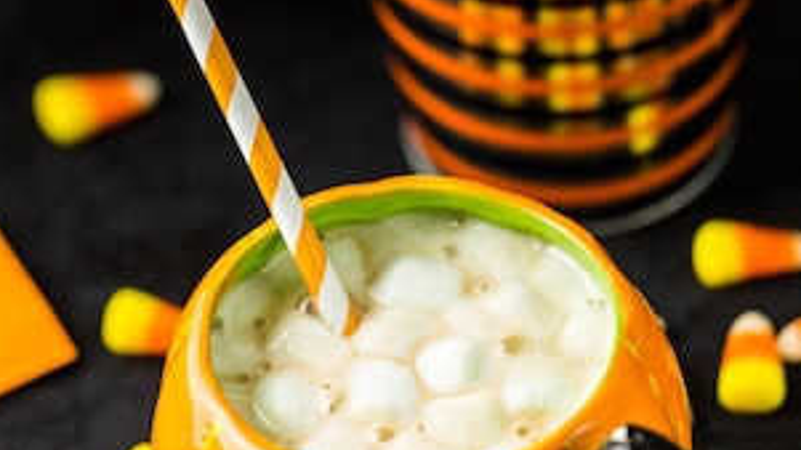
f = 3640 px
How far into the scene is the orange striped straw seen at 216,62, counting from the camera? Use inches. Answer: Roughly 29.5 in
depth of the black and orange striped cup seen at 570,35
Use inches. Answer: Roughly 33.6 in
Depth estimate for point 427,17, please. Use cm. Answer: Roughly 86.6 cm
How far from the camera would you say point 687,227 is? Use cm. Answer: Roughly 89.1 cm
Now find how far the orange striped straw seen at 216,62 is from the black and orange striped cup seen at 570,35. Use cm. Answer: Roughly 13.2 cm
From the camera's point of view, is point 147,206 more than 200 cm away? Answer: No
